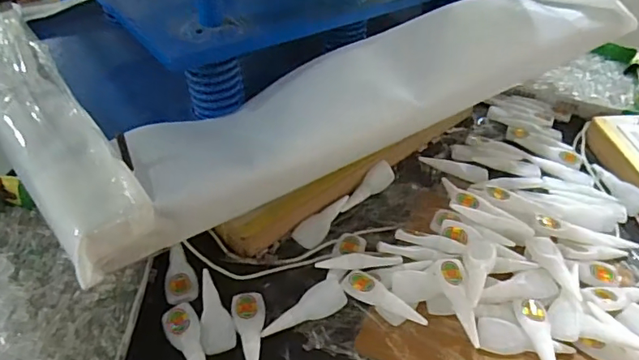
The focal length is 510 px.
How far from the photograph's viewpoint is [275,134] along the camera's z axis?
428mm

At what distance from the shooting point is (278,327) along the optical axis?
466 mm

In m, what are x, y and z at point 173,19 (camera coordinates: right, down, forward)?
(-0.120, -0.131, 0.418)

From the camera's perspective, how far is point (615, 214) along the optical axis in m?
0.593

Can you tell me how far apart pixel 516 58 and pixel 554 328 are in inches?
11.25

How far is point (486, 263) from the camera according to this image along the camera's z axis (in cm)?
48.8

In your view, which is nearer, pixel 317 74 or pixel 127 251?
pixel 127 251

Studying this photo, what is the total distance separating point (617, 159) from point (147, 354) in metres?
0.600

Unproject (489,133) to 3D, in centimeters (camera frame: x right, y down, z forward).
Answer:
(23.5, -6.4, 70.6)

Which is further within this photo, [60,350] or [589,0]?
[589,0]

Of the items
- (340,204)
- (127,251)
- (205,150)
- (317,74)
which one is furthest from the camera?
(340,204)

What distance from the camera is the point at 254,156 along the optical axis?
1.375ft

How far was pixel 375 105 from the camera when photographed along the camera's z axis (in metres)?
0.468

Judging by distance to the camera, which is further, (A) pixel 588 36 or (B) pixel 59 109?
(A) pixel 588 36

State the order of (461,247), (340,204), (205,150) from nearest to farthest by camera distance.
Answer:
(205,150)
(461,247)
(340,204)

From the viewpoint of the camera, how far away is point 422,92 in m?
0.487

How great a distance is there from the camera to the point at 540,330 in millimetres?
445

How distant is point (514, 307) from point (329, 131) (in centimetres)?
23.7

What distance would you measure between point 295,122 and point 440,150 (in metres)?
0.302

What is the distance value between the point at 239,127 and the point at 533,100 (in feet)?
1.693

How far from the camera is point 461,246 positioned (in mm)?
516

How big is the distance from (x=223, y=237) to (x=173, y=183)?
0.164 meters

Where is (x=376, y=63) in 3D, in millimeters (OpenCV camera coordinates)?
(52, -106, 467)
